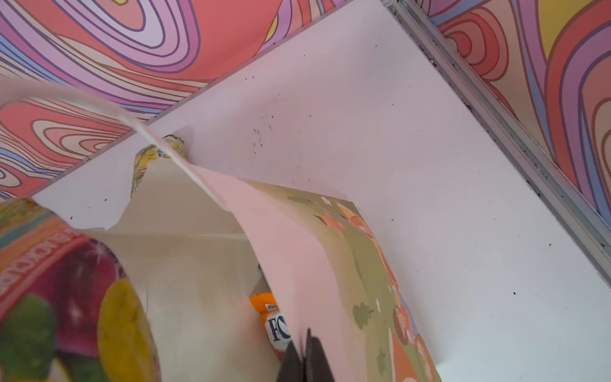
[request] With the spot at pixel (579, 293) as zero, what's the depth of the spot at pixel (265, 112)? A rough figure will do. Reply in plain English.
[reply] The gap is 213 mm.
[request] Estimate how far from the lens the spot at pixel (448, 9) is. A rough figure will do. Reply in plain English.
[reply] Roughly 466 mm from the viewpoint.
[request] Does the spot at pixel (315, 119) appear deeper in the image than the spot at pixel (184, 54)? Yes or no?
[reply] No.
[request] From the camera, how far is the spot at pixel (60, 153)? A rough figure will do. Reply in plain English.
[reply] It's about 618 mm away.
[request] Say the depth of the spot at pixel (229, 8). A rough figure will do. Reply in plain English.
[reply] It's roughly 511 mm from the lens.
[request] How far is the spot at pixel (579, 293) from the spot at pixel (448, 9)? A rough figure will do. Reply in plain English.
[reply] That's roughly 421 mm.
